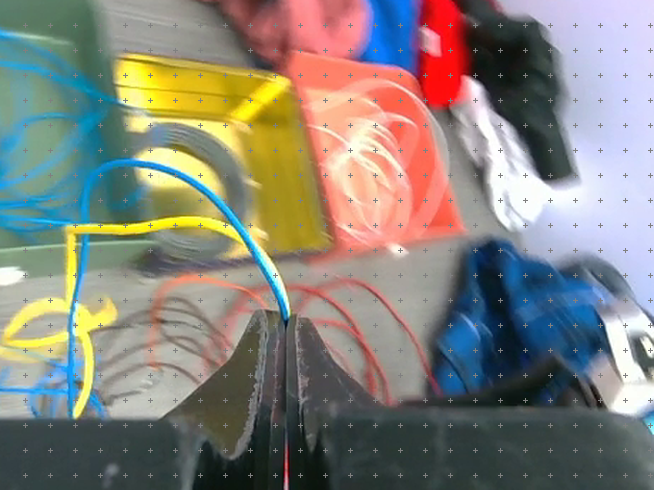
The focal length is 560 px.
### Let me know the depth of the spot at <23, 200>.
14.9 inches

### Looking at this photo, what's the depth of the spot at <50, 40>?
16.7 inches

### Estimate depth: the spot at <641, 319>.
13.8 inches

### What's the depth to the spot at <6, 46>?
15.8 inches

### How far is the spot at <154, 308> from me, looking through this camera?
16.6 inches

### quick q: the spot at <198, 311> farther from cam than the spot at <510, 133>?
nope

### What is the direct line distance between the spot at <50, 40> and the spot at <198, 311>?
9.5 inches

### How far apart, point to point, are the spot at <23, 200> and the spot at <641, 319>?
16.2 inches

